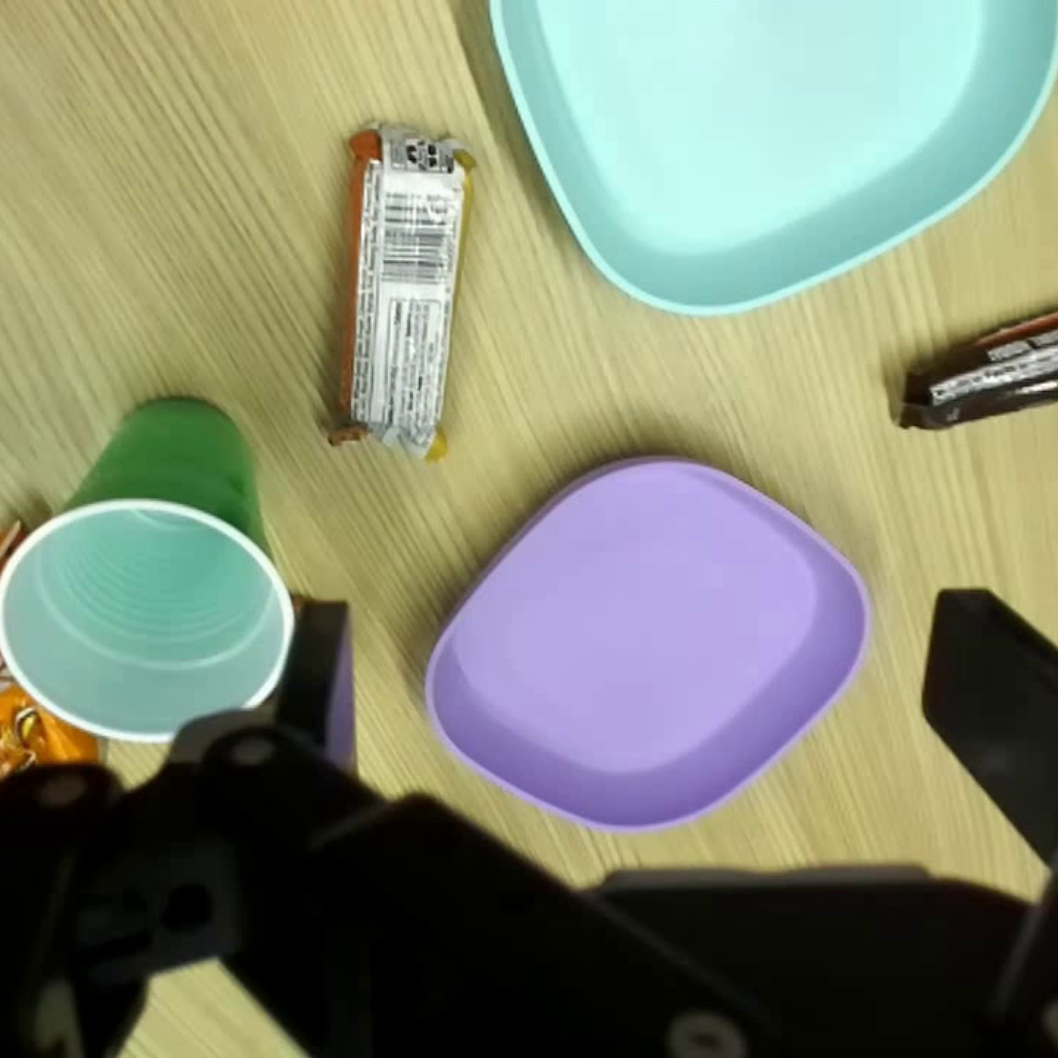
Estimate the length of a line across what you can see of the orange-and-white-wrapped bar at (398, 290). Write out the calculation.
Actual span ≈ 3.9 cm
Edge pixels: (348, 285), (453, 296)
Span in the image = √((453 - 348)² + (296 - 285)²) = 106 px
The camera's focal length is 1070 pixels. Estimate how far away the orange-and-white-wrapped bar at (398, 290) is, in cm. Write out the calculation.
Depth = focal length · actual span / span in the image = 1070 · 3.9 / 106 = 39.4 cm
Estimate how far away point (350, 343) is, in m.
0.425
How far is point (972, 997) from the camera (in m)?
0.080
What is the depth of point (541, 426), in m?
0.456
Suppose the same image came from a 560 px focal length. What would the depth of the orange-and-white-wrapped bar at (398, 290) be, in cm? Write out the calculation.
Depth = focal length · actual span / span in the image = 560 · 3.9 / 106 = 20.6 cm
